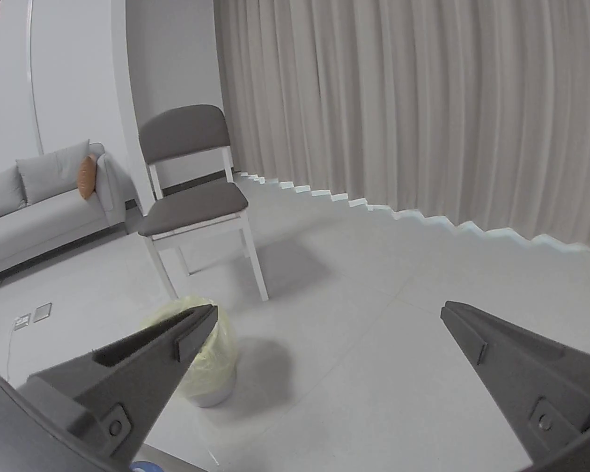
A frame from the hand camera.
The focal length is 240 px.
Pixel (256, 304) has a depth from the camera of one hundred two centimetres.
Pixel (407, 290) and pixel (106, 182) sit about two hundred four centimetres from each other.
Pixel (407, 290) lies at roughly ninety-three centimetres from the camera.
The depth at pixel (194, 203) is eighty-eight centimetres.
